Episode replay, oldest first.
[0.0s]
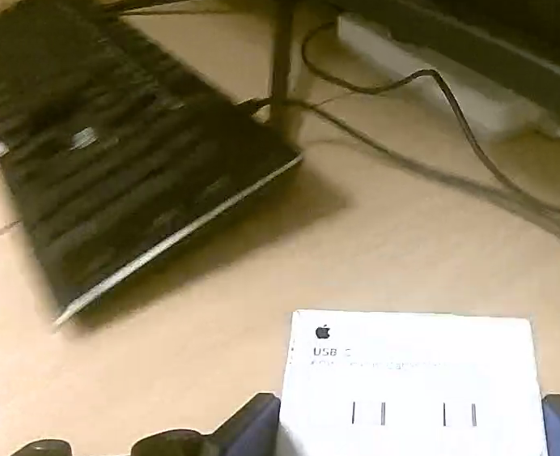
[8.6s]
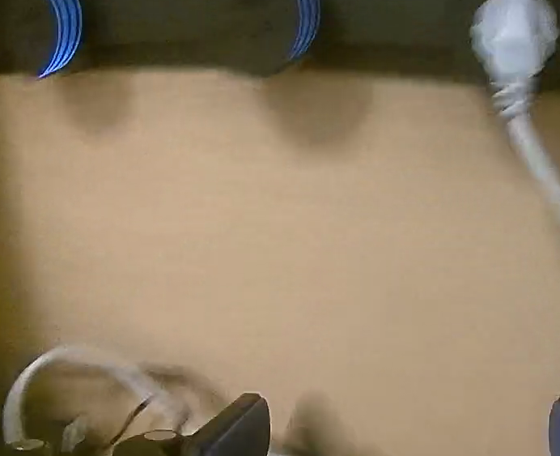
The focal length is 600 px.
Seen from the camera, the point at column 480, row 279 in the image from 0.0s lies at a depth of 26.9 centimeters.
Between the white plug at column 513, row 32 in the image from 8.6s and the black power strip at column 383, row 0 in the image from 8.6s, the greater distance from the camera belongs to the black power strip.
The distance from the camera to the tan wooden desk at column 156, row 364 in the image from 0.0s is 25.0 centimeters.
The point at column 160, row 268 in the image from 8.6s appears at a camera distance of 40.3 centimeters.
